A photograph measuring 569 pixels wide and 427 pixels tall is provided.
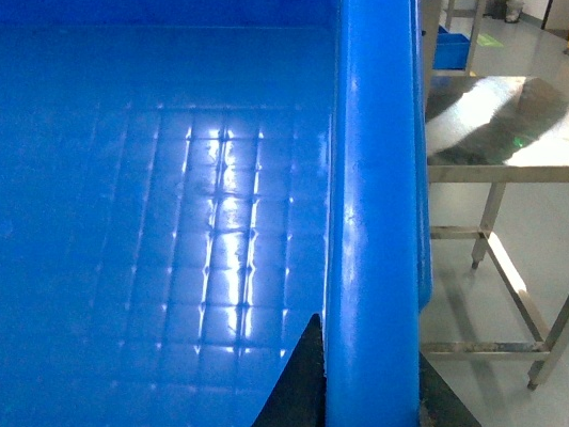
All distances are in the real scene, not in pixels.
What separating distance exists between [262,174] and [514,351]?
1246 millimetres

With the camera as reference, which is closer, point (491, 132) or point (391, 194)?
point (391, 194)

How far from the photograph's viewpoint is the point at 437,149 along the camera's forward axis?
92.5 centimetres

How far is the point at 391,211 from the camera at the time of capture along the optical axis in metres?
0.08

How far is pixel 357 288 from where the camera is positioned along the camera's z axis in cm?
7.6

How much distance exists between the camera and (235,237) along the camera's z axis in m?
0.24

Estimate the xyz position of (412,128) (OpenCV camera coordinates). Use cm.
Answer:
(2.6, -1.7, 8.5)

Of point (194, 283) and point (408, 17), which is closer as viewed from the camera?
point (408, 17)

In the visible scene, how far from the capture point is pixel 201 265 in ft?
0.80

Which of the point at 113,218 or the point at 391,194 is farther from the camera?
the point at 113,218

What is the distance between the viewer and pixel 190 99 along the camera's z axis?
27.2cm

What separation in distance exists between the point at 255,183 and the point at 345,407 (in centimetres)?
19.1

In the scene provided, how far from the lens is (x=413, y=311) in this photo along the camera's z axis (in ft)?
0.24

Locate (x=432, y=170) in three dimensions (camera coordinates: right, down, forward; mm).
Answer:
(306, -89, 867)

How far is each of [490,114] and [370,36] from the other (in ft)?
3.75

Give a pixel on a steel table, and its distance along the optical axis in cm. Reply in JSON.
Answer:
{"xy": [515, 121], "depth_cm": 105.1}

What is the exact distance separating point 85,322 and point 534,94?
134.0cm

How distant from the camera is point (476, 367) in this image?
4.618 ft
